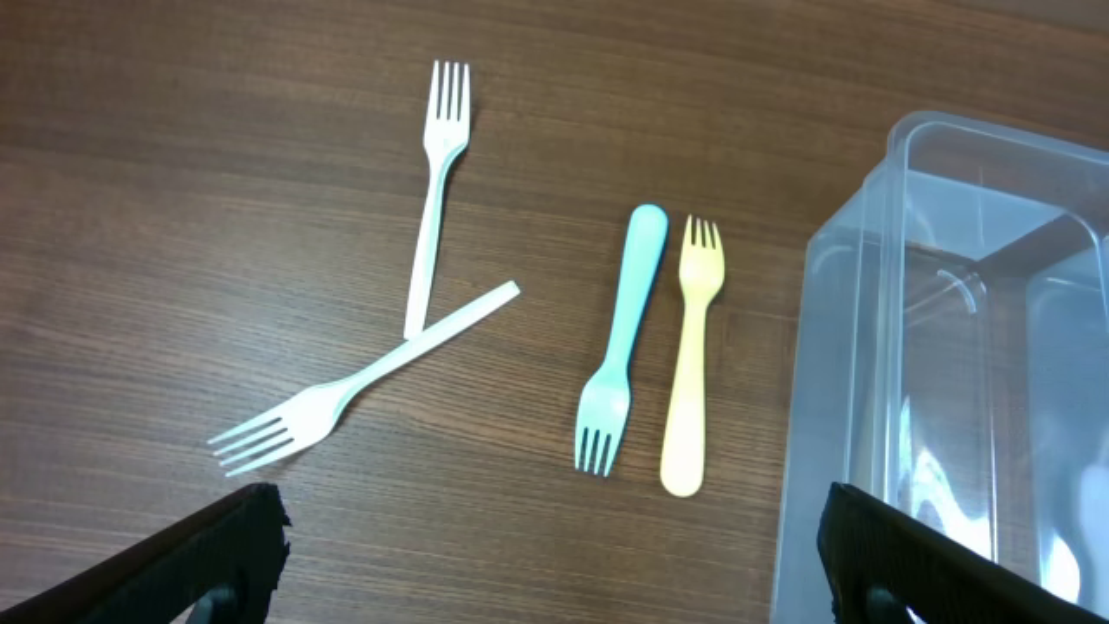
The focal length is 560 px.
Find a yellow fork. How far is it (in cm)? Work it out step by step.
Position in the image: (702, 250)
Endpoints: (680, 496), (706, 222)
Apparent size = sqrt((706 - 680)^2 + (496 - 222)^2) = 275 px
True size ≈ 15.8 cm
Distance from the camera = focal length * true size / apparent size = 560 * 15.8 / 275 = 32.2 cm
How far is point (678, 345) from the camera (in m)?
0.31
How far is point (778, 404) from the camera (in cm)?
30.5
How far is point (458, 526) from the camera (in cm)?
27.3
